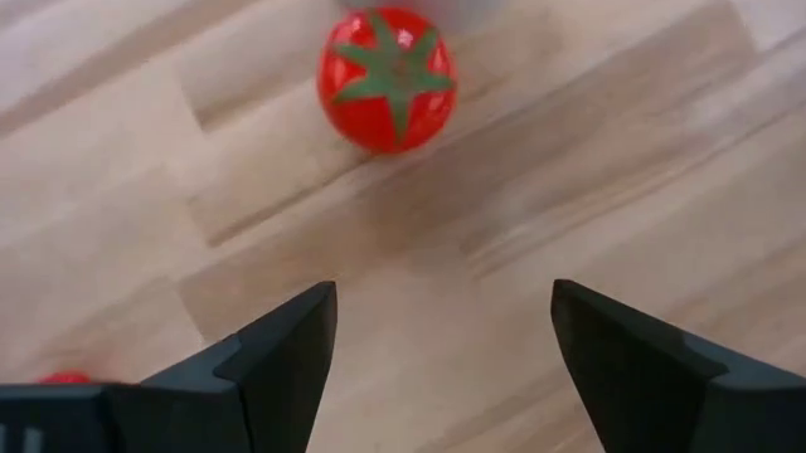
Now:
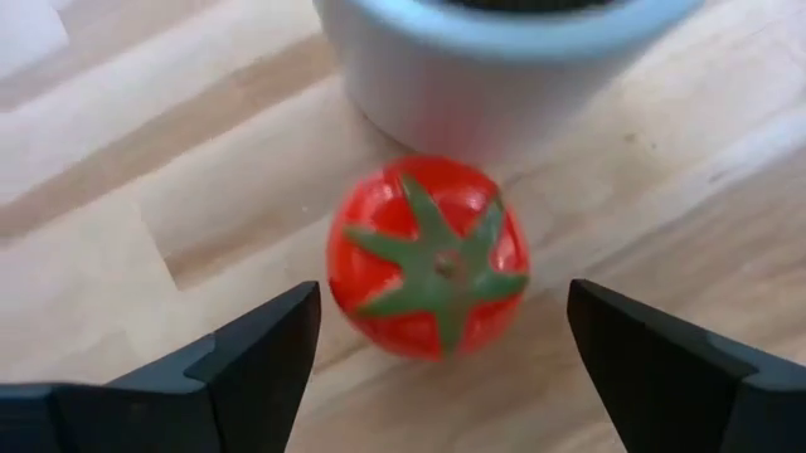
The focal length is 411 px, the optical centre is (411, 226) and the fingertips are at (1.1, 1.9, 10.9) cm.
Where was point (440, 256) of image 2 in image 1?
[393, 62]
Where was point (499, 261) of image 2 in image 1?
[433, 66]
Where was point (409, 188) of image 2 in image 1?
[373, 20]
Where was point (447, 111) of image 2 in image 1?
out of view
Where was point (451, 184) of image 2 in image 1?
[401, 18]
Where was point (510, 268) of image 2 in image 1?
[441, 72]
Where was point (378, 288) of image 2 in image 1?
[350, 82]
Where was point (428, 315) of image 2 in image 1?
[385, 100]
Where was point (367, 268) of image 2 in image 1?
[344, 71]
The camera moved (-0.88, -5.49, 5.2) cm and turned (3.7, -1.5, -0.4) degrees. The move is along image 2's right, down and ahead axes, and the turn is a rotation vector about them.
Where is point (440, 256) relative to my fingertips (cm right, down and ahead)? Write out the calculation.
In image 1: (393, 62)
Lens distortion: small
Without the rotation = (393, 62) rotated by (-3.7, 1.5, 0.4) degrees = (405, 92)
Parallax in y = 92 - 256 = -164 px
Pixels from centre = 92 - 226 = -134 px
Depth = (focal length * move down - pixels from centre * move ahead) / parallax = (411 * (-5.49) - (-134) * 5.2) / (-164) = (-2256.39 - (-696.8)) / (-164) = -1559.59 / (-164) = 9.5 cm
Right of the camera = (x - centre x) * depth / focal length = (440 - 411) * 9.5 / 411 = 0.7 cm
Down from the camera = (y - centre y) * depth / focal length = (256 - 226) * 9.5 / 411 = 0.7 cm
Offset = (right, down, depth) - fingertips = (0.7, 0.7, 9.5) - (1.1, 1.9, 10.9) = (-0.4, -1.2, -1.4) cm
Would the fingertips close on that exact spot? maybe
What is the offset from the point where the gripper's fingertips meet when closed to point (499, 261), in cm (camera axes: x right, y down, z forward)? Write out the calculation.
In image 1: (433, 66)
Lens distortion: small
Without the rotation = (433, 66) rotated by (-3.7, 1.5, 0.4) degrees = (444, 96)
Parallax in y = 96 - 261 = -165 px
Pixels from centre = 96 - 226 = -130 px
Depth = (focal length * move down - pixels from centre * move ahead) / parallax = (411 * (-5.49) - (-130) * 5.2) / (-165) = (-2256.39 - (-676)) / (-165) = -1580.39 / (-165) = 9.6 cm
Right of the camera = (x - centre x) * depth / focal length = (499 - 411) * 9.6 / 411 = 2.1 cm
Down from the camera = (y - centre y) * depth / focal length = (261 - 226) * 9.6 / 411 = 0.8 cm
Offset = (right, down, depth) - fingertips = (2.1, 0.8, 9.6) - (1.1, 1.9, 10.9) = (1.0, -1.1, -1.3) cm
Would the fingertips close on that exact spot? maybe
